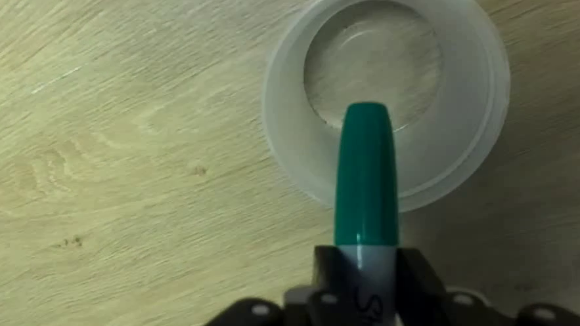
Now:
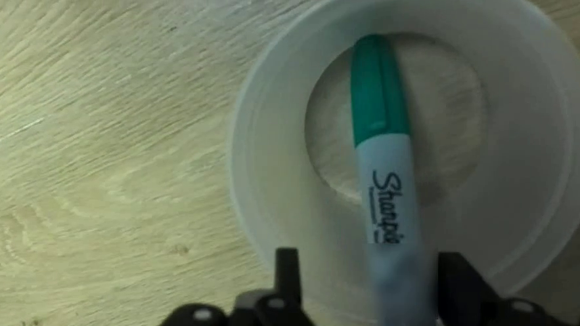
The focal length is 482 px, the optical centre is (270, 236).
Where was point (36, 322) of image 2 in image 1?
[77, 239]
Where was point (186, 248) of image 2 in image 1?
[204, 170]
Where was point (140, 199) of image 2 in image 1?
[165, 131]
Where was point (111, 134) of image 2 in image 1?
[139, 78]
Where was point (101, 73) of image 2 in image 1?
[130, 28]
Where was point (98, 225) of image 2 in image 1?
[130, 154]
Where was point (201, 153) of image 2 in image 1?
[215, 92]
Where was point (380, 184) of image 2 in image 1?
hidden
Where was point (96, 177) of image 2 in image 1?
[127, 115]
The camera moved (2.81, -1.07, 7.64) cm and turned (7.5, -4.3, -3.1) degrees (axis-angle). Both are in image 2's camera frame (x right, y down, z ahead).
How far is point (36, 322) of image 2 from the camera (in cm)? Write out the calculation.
Same point in image 1: (77, 239)
Lens distortion: small
Corrected for the turn = (77, 239) rotated by (-7.5, 4.3, 3.1) degrees = (115, 292)
Disparity in x = 115 − 36 = 79 px
Pixels from centre = 115 − 270 = -155 px
Depth = (focal length × move right − pixels from centre × move ahead) / disparity = (482 × 2.81 − (-155) × 7.64) / 79 = (1354.42 − (-1184.2)) / 79 = 2538.62 / 79 = 32.1 cm
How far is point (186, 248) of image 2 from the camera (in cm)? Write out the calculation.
Same point in image 1: (204, 170)
Lens distortion: small
Corrected for the turn = (204, 170) rotated by (-7.5, 4.3, 3.1) degrees = (243, 231)
Disparity in x = 243 − 186 = 57 px
Pixels from centre = 243 − 270 = -27 px
Depth = (focal length × move right − pixels from centre × move ahead) / disparity = (482 × 2.81 − (-27) × 7.64) / 57 = (1354.42 − (-206.28)) / 57 = 1560.7 / 57 = 27.4 cm
